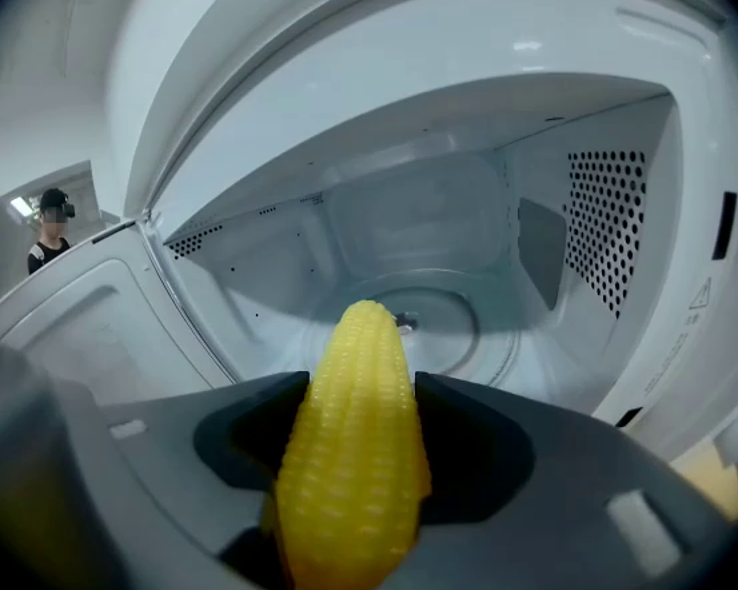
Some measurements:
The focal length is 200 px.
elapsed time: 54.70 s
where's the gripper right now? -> It's at the front of an open white microwave, facing inside.
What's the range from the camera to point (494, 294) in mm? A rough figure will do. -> approximately 237 mm
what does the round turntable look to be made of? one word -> Glass
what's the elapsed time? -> 54.70 s
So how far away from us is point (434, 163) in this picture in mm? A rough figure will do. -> approximately 239 mm
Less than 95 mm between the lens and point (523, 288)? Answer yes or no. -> no
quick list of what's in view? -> corn cob, gripper jaws, open microwave, person in background
